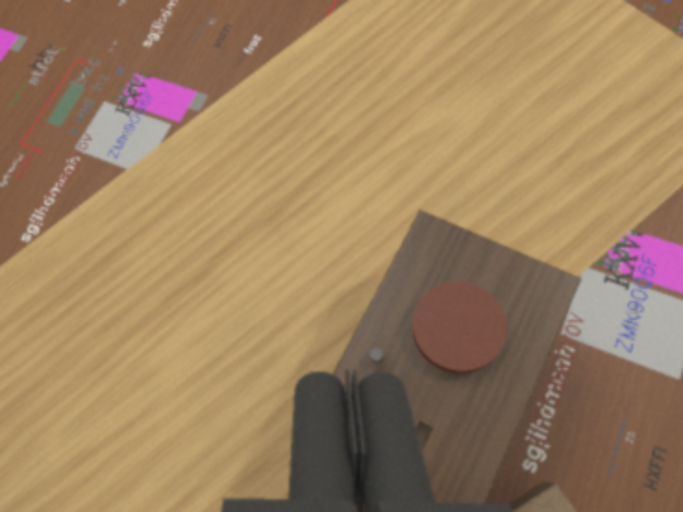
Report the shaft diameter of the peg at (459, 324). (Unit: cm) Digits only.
3.5

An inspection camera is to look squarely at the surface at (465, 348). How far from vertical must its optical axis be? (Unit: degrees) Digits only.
0

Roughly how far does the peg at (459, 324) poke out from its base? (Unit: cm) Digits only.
0.8

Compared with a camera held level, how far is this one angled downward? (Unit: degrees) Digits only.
70

